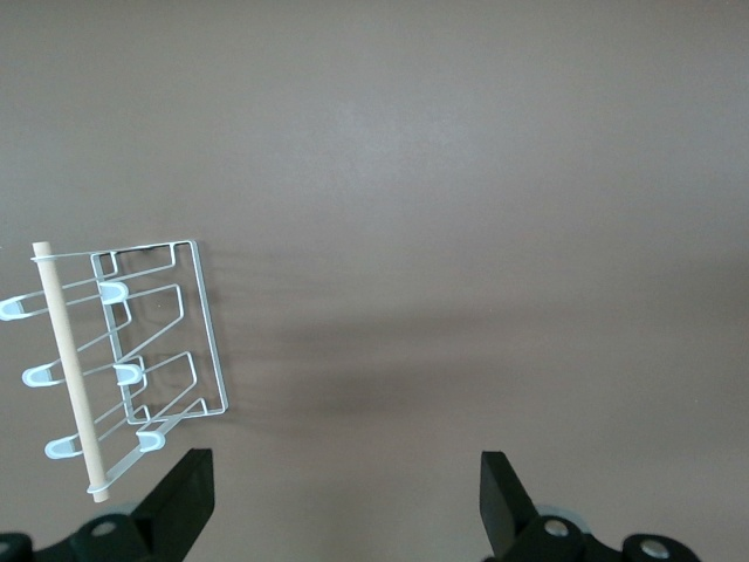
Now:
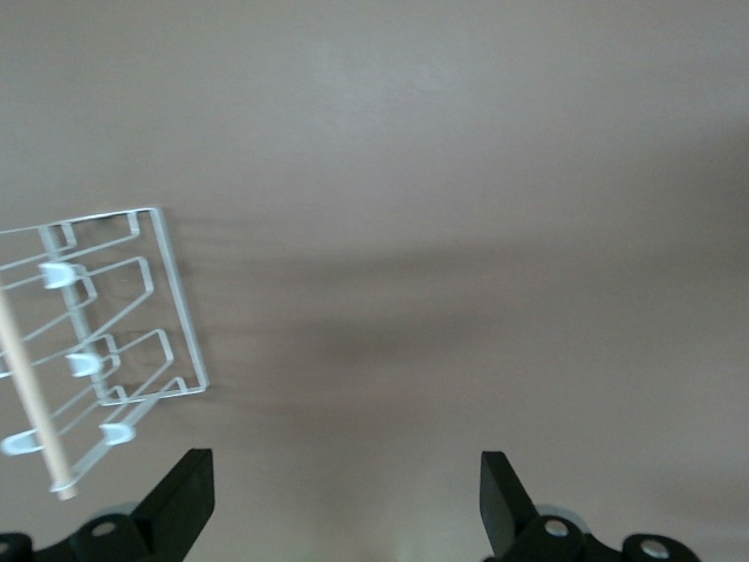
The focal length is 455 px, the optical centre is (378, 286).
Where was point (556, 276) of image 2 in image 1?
[555, 311]
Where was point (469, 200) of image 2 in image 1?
[475, 240]
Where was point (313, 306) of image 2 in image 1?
[330, 334]
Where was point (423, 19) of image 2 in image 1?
[435, 85]
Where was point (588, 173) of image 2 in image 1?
[581, 218]
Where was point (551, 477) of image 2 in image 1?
[555, 508]
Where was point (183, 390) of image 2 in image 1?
[204, 411]
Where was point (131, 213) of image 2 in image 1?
[171, 245]
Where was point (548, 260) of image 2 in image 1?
[547, 296]
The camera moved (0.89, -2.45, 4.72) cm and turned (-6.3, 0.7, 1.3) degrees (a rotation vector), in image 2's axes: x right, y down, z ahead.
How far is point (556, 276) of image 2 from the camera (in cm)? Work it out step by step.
Same point in image 1: (555, 311)
Lens distortion: small
With the camera's turn undone = (555, 311) rotated by (6.3, -0.7, -1.3) degrees = (549, 257)
Shift in y = 257 - 276 = -19 px
Pixels from centre = 257 - 286 = -29 px
Depth = (focal length * move down - pixels from centre * move ahead) / shift = (455 * (-2.45) - (-29) * 4.72) / (-19) = (-1114.75 - (-136.88)) / (-19) = -977.87 / (-19) = 51.5 cm
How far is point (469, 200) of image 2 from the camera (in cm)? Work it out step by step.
Same point in image 1: (475, 240)
Lens distortion: small
With the camera's turn undone = (475, 240) rotated by (6.3, -0.7, -1.3) degrees = (469, 187)
Shift in y = 187 - 200 = -13 px
Pixels from centre = 187 - 286 = -99 px
Depth = (focal length * move down - pixels from centre * move ahead) / shift = (455 * (-2.45) - (-99) * 4.72) / (-13) = (-1114.75 - (-467.28)) / (-13) = -647.47 / (-13) = 49.8 cm
